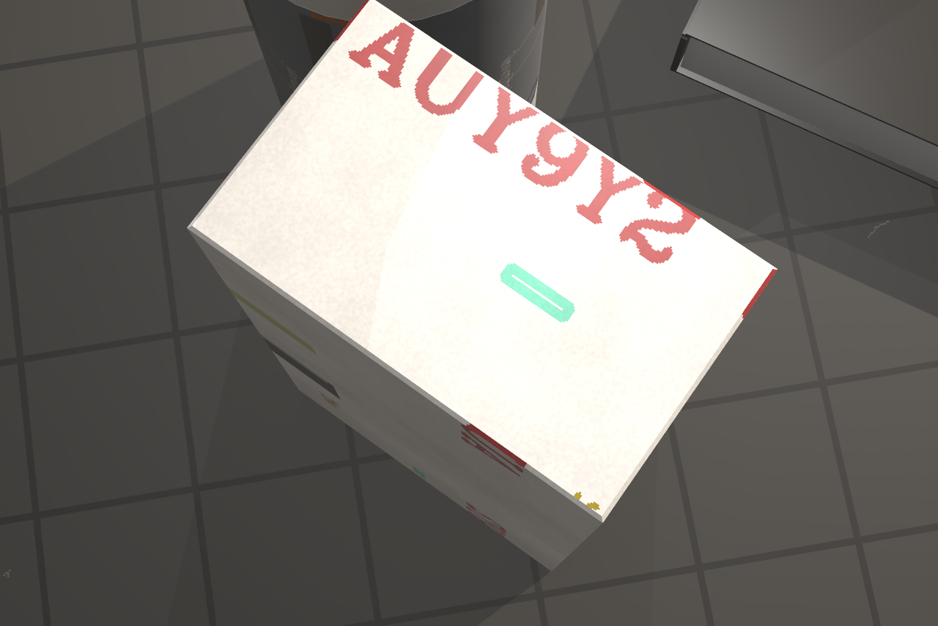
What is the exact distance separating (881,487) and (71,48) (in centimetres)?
28.3

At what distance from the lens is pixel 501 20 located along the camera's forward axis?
32.1cm

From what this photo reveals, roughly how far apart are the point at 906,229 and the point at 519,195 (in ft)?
0.719

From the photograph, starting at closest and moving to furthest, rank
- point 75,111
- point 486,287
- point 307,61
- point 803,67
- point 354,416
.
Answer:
point 486,287
point 307,61
point 354,416
point 803,67
point 75,111

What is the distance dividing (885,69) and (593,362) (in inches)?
8.31

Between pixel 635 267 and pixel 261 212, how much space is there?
69mm

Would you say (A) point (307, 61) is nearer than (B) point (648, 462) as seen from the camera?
Yes

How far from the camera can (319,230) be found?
0.866 feet

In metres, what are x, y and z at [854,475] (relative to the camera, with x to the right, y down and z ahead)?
(0.114, 0.048, 0.429)

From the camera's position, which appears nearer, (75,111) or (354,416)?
(354,416)

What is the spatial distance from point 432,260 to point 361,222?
0.015 metres

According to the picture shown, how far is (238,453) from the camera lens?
0.431 meters

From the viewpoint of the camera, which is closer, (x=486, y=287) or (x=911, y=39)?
(x=486, y=287)

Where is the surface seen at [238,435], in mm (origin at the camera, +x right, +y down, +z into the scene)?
(-69, 36, 432)

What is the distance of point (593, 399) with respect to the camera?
0.843ft

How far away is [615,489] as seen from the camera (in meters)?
0.253

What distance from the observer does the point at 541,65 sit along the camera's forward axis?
18.02 inches

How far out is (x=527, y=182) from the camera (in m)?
0.266

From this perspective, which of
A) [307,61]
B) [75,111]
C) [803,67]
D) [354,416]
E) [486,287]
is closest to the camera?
[486,287]

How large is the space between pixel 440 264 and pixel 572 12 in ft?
0.723

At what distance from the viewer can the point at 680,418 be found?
433 millimetres

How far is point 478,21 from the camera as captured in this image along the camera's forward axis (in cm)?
31.3

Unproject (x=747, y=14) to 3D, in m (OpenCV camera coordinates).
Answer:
(0.082, -0.088, 0.430)
